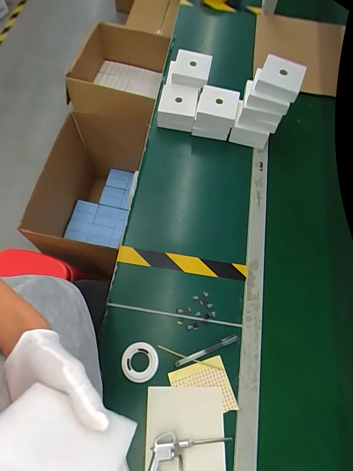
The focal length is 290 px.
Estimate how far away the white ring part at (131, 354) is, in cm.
59.5
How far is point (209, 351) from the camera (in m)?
0.610
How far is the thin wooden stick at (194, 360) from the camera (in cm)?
61.0
